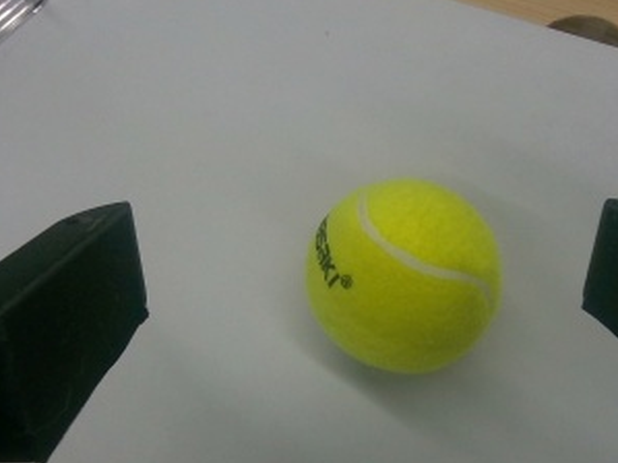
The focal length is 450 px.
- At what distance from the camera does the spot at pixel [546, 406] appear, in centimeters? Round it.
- About 16 centimeters from the camera.
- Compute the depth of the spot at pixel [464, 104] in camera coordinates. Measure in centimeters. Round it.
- Depth: 22 centimeters.
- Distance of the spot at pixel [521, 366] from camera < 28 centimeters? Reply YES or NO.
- YES.
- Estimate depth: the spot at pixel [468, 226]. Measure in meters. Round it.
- Estimated at 0.13 meters.
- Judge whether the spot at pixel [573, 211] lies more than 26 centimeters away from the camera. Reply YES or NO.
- NO.
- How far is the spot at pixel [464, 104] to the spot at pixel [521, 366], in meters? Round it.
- roughly 0.13 meters
